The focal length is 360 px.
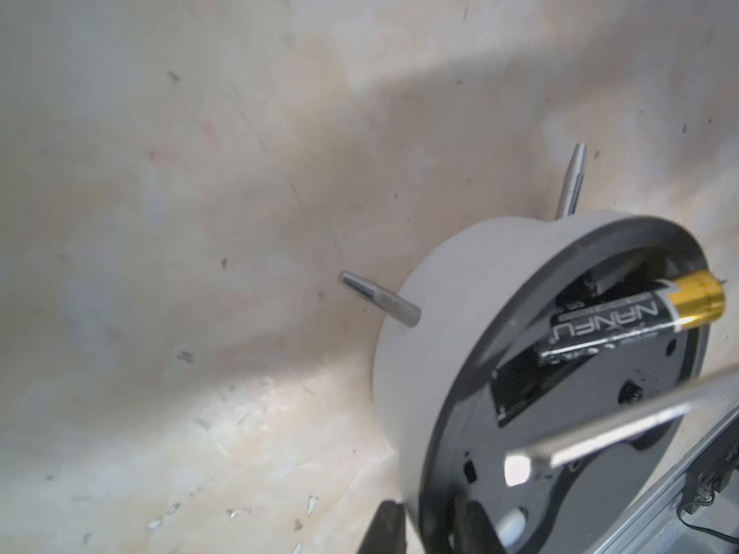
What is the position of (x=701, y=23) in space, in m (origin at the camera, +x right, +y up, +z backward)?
(0.131, 0.094, -0.133)

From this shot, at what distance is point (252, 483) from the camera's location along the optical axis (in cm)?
11.8

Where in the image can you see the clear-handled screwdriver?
[646,423]

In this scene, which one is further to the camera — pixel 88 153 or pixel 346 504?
pixel 346 504

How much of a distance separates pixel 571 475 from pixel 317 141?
0.112 m

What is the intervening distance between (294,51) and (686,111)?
0.165 metres

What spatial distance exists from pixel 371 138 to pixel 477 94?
3.6 centimetres

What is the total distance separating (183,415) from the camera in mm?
103

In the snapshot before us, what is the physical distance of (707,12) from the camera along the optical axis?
0.434ft

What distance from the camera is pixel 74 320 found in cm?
8.8

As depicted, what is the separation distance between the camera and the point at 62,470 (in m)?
0.096

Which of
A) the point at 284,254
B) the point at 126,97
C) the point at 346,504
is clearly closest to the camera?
the point at 126,97

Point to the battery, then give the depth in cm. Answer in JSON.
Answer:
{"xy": [616, 321], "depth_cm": 8.1}

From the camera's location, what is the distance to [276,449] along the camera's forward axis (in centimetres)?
11.8

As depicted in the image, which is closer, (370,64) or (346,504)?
(370,64)

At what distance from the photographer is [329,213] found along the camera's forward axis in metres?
0.101

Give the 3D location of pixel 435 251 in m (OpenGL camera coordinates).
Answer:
(0.022, 0.007, -0.116)

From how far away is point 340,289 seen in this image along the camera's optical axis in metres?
0.109

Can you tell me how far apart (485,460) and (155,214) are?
0.091m
